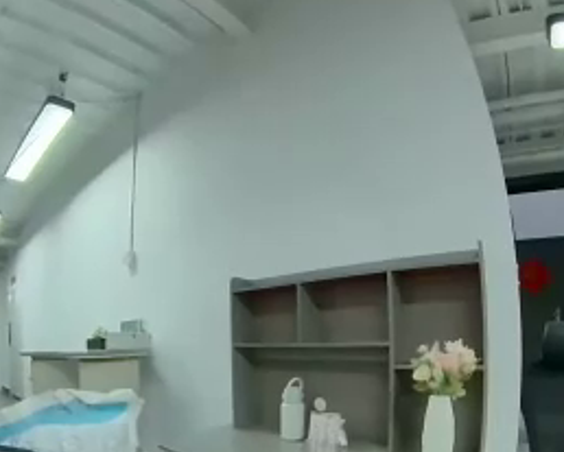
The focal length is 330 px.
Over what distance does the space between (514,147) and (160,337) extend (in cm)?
347.9

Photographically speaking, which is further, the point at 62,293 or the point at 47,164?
the point at 47,164

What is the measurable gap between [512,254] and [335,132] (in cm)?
76.0

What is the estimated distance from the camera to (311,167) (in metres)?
1.35

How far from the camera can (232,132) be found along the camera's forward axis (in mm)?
1686

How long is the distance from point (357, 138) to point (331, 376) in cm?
86.8

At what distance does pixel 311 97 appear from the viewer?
144.8cm

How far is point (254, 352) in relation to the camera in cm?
125.1

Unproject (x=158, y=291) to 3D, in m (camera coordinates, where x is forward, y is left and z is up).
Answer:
(1.757, 0.694, -0.341)

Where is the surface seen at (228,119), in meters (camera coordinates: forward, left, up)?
(1.735, 0.261, 0.551)

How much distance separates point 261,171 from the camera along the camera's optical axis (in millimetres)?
1504

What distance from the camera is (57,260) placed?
2.85 m

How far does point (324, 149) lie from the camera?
133.6 cm

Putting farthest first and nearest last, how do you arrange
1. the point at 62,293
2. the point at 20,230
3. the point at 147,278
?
the point at 20,230, the point at 62,293, the point at 147,278

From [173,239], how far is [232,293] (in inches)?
26.67

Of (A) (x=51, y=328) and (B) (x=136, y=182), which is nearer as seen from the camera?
(B) (x=136, y=182)

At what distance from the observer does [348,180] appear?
1.24 meters

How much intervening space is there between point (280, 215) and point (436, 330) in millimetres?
740

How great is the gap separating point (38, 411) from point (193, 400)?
151.5cm

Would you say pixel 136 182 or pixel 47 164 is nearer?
pixel 136 182

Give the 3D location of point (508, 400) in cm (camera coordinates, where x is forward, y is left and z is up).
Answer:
(74.6, -65.6, -43.3)

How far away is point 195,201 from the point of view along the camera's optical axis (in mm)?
1733

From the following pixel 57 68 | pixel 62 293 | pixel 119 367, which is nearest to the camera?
pixel 119 367
